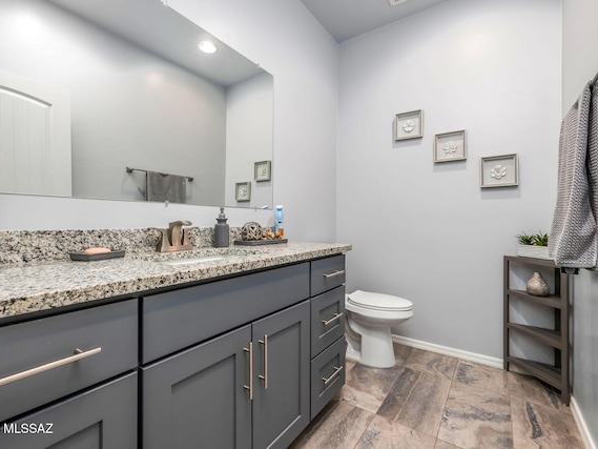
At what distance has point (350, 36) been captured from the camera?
101 inches

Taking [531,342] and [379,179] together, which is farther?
[379,179]

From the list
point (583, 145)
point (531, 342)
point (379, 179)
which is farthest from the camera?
point (379, 179)

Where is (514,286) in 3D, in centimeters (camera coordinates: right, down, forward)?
(144, 41, 193)

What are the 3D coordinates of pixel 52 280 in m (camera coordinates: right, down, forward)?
(-0.53, 0.12, 0.62)

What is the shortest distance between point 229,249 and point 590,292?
5.61 ft

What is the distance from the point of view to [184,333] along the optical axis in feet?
2.50

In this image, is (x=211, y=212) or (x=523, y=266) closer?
(x=211, y=212)

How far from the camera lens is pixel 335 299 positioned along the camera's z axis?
1.49 meters

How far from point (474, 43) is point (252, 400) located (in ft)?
8.54

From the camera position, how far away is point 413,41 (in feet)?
7.55

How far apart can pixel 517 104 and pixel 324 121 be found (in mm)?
1363

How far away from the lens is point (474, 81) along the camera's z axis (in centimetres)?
207

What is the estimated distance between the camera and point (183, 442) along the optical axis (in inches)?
30.2

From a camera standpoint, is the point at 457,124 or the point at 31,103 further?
the point at 457,124

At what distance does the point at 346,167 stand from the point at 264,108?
3.40ft

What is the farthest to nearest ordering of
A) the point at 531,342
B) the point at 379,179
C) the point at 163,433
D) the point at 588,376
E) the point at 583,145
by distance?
the point at 379,179
the point at 531,342
the point at 588,376
the point at 583,145
the point at 163,433

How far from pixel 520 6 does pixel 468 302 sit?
2.03 m

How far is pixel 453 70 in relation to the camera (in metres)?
2.15

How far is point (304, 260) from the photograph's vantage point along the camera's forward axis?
1.26 m

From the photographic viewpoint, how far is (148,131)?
128 centimetres

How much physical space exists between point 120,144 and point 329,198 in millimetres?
1715

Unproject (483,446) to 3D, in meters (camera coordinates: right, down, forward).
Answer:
(0.83, 0.99, 1.30)
